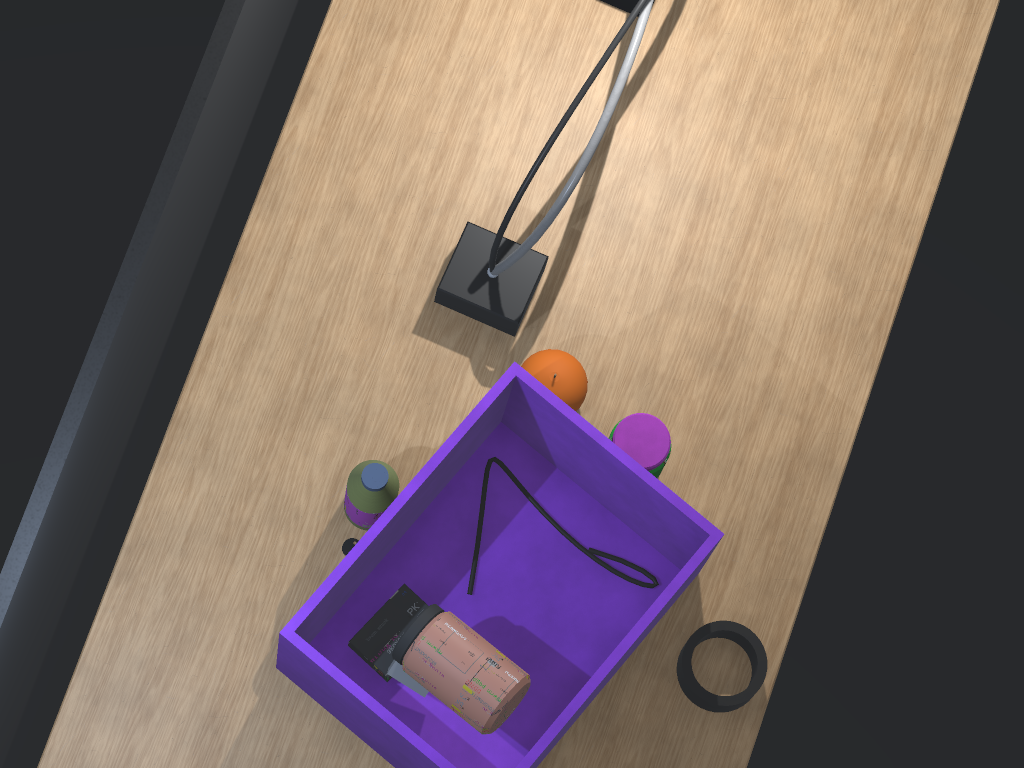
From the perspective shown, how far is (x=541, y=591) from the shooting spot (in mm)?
4208

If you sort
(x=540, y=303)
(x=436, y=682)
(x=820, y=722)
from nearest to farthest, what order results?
(x=436, y=682) < (x=540, y=303) < (x=820, y=722)

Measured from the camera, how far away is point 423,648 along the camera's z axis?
4.030m

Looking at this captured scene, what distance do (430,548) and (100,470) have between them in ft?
1.284

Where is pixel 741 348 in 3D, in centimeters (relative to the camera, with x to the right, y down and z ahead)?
(27.0, -4.2, 430.2)

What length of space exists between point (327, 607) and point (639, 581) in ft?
1.253

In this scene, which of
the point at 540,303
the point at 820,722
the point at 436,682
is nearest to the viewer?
the point at 436,682

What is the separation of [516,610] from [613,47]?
25.77 inches

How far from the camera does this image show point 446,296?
167.04 inches

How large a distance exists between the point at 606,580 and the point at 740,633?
16.9 centimetres

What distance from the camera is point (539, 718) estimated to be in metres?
4.172

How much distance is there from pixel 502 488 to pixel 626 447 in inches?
7.53

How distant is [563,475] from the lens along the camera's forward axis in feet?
13.924

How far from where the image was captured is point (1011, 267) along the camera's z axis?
5203 mm

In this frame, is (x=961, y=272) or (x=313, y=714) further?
(x=961, y=272)

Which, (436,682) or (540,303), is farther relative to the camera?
(540,303)

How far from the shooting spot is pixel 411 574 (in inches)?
165.39

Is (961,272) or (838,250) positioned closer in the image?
(838,250)

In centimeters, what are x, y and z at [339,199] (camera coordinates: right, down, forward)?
(-20.3, -21.7, 430.8)

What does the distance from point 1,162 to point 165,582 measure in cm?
113.2

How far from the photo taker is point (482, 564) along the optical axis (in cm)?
421.0

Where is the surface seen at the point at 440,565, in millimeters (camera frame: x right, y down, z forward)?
(-82, 209, 4206)

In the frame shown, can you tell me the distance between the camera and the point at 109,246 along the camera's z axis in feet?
16.750
